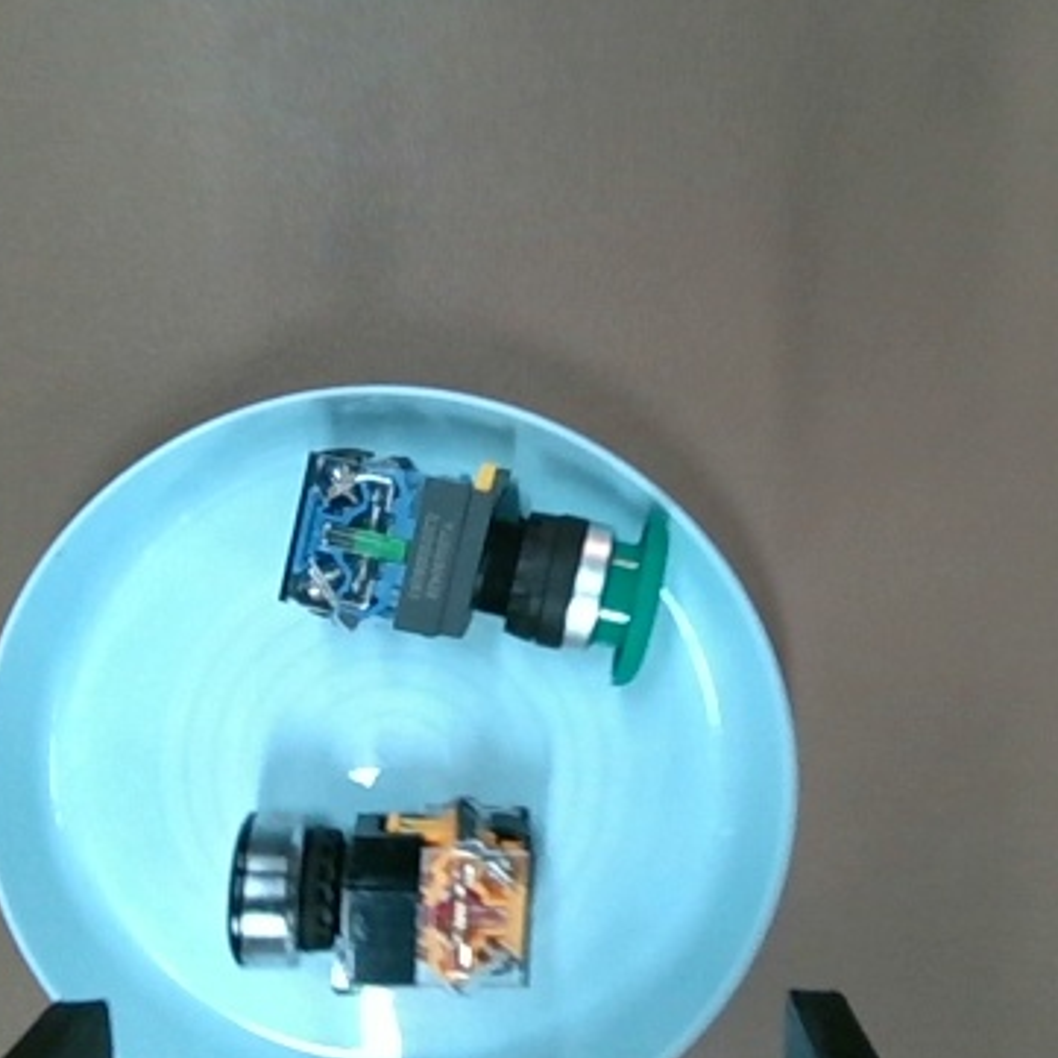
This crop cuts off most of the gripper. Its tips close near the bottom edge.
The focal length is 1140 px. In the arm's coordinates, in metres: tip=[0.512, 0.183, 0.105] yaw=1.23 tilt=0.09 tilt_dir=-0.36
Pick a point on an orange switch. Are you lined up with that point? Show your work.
Orange switch: at (408, 901)
Going straight down, the gripper lands at: (485, 765)
Gap right in the image ≈ -0.016 m
Gap up in the image ≈ -0.021 m
Image right, in the arm's axes = (cos(yaw), sin(yaw)) = (cos(1.23), sin(1.23)) = (0.334, 0.942)
Image up, in the arm's axes = (-sin(yaw), cos(yaw)) = (-0.942, 0.334)
Move = gap right × image right + gap up × image up = -0.016 × (0.334, 0.942) + (-0.021) × (-0.942, 0.334) = (0.014, -0.022) m
Target = tip + move = (0.512, 0.183) + (0.014, -0.022) = (0.526, 0.161) m
Distance to move = √(0.014² + (-0.022)²) = 0.026 m
Lined up (within 0.02 m)? 0.026 ≥ 0.02, so no
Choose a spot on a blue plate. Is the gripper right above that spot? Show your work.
Blue plate: at (153, 725)
Going straight down, the gripper lands at: (485, 765)
Gap right in the image ≈ -0.078 m
Gap up in the image ≈ 0.011 m
Image right, in the arm's axes = (cos(yaw), sin(yaw)) = (cos(1.23), sin(1.23)) = (0.334, 0.942)
Image up, in the arm's axes = (-sin(yaw), cos(yaw)) = (-0.942, 0.334)
Move = gap right × image right + gap up × image up = -0.078 × (0.334, 0.942) + 0.011 × (-0.942, 0.334) = (-0.036, -0.070) m
Target = tip + move = (0.512, 0.183) + (-0.036, -0.070) = (0.476, 0.113) m
Distance to move = √((-0.036)² + (-0.070)²) = 0.079 m
Lined up (within 0.02 m)? 0.079 ≥ 0.02, so no
